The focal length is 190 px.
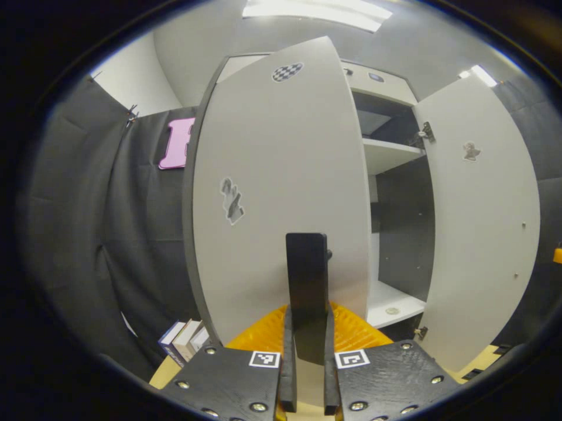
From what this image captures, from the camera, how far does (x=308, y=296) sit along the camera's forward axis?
0.09 metres

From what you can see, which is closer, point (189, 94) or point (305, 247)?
point (305, 247)

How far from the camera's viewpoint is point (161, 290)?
189 millimetres

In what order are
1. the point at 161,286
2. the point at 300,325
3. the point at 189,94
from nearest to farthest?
the point at 300,325
the point at 161,286
the point at 189,94

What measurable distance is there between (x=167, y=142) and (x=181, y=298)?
241 mm

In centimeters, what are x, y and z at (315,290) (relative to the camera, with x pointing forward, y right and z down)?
(9.2, 1.8, 4.9)

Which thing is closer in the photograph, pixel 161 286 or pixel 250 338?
pixel 250 338

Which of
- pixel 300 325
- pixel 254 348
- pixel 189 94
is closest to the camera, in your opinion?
pixel 254 348

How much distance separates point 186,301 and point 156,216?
128 mm

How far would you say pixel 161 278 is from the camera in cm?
19.2

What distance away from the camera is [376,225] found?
0.19 m

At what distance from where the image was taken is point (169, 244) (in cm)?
20.1

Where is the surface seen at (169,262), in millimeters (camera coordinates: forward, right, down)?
(198, -143, 72)

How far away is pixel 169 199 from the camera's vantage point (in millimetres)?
209

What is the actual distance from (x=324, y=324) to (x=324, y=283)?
0.03 m

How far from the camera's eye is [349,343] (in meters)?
0.06

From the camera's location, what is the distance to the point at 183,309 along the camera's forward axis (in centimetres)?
19.1

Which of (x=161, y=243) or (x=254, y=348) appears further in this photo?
(x=161, y=243)

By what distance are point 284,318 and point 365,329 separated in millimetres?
48

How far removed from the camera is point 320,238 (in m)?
0.09

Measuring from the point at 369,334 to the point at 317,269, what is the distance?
4.9 centimetres

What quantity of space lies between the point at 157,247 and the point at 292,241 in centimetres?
19.7

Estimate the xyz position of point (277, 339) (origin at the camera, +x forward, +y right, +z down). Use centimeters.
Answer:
(7.3, -0.5, 7.3)
